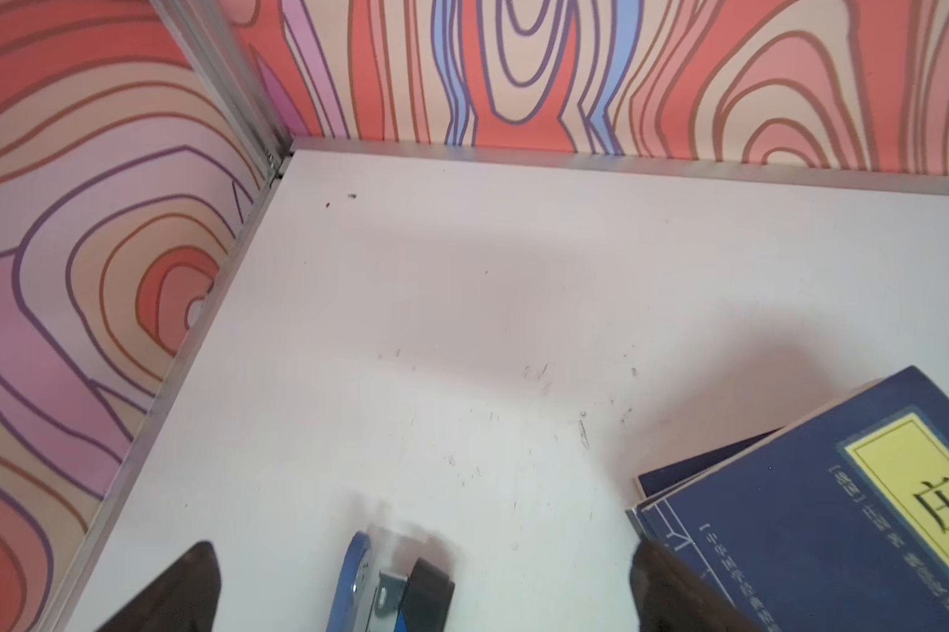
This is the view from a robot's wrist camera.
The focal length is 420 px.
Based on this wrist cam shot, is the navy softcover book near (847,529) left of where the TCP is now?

Nope.

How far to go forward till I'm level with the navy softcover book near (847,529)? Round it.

6 centimetres.

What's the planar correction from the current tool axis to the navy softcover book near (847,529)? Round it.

19 centimetres right and 7 centimetres down.

